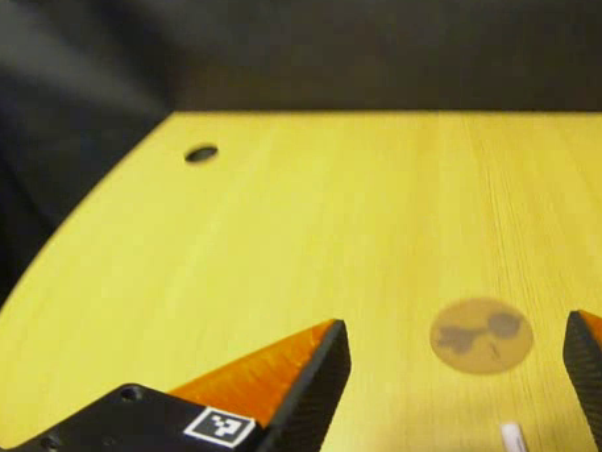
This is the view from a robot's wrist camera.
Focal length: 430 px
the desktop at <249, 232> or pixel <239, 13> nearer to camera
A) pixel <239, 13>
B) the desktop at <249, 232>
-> B
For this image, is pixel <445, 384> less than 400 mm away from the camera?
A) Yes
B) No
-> A
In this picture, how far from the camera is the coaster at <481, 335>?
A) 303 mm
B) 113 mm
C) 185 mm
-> A
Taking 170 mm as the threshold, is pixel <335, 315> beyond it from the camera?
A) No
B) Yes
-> B
